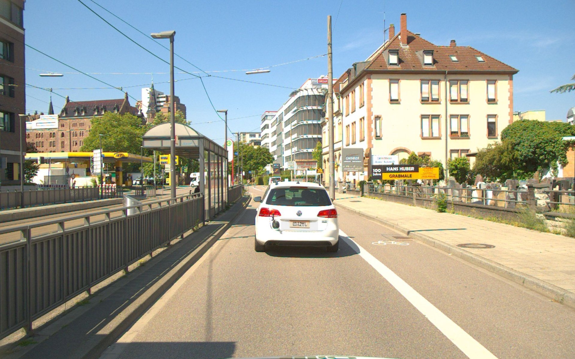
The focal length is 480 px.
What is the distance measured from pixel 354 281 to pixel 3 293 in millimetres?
4775

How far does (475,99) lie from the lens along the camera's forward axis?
48918 millimetres

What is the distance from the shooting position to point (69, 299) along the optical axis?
5131 millimetres

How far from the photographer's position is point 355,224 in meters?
16.4

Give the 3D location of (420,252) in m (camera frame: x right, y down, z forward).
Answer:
(2.71, 1.54, 10.23)

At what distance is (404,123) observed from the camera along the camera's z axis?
4763cm

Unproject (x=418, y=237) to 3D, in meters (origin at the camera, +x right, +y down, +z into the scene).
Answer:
(3.34, 1.53, 12.78)

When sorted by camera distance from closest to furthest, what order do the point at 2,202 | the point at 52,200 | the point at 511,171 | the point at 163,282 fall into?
1. the point at 163,282
2. the point at 2,202
3. the point at 52,200
4. the point at 511,171

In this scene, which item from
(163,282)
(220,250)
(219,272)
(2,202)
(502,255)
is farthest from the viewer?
(2,202)

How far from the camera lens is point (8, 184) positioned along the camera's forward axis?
136 feet

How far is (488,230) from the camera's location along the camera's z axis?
1284 centimetres

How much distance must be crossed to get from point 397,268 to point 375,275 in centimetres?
70

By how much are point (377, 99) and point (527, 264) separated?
134 ft

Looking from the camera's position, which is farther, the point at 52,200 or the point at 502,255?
the point at 52,200

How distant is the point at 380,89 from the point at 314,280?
42.6 metres

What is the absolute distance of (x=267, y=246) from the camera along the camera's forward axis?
372 inches

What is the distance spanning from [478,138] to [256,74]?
26.2 m

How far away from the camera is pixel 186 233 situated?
12.2m

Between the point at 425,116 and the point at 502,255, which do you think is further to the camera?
the point at 425,116

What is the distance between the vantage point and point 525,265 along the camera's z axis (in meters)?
7.98

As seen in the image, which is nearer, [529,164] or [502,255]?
[502,255]

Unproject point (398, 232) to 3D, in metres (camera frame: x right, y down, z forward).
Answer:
(3.12, 1.57, 14.24)

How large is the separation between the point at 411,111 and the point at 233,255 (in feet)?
134
